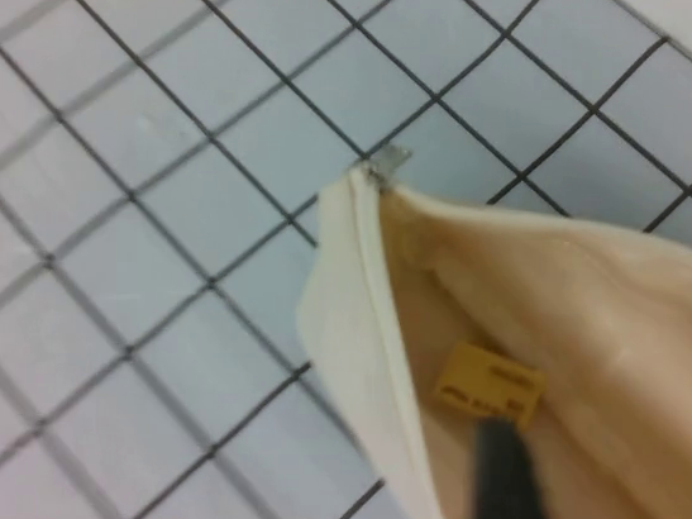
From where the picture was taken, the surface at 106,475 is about 30.2 cm away.
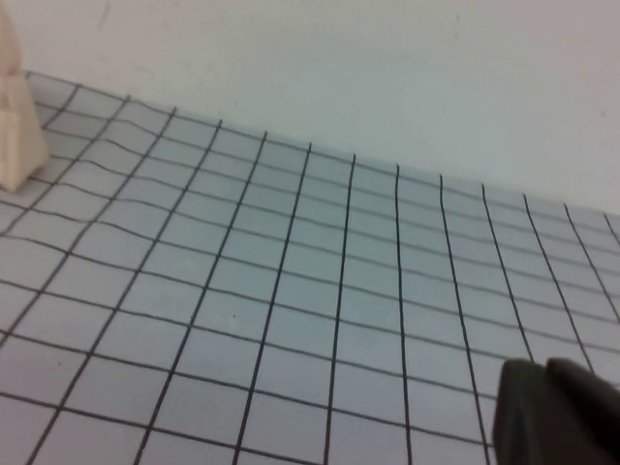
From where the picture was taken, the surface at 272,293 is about 43.8 cm away.
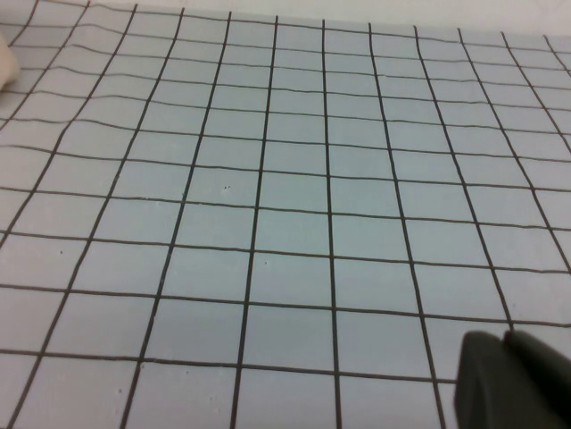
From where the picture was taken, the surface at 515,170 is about 42.3 cm away.
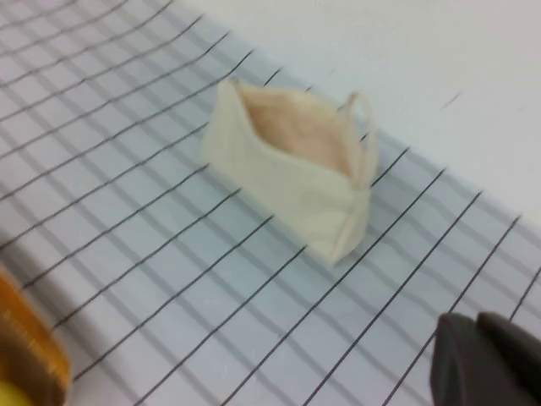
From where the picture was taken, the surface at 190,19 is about 75.3 cm away.
